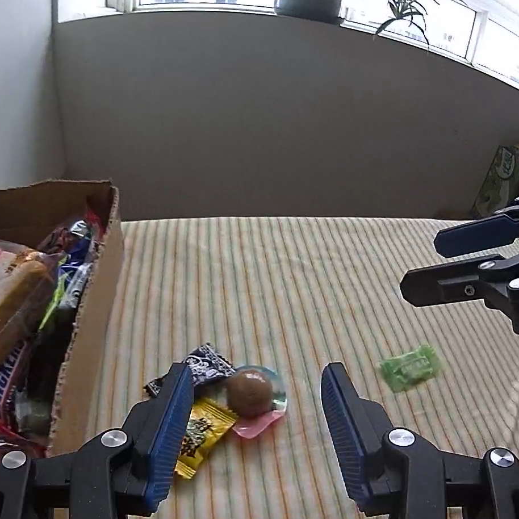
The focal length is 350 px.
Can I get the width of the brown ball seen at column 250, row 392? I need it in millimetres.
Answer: 26 mm
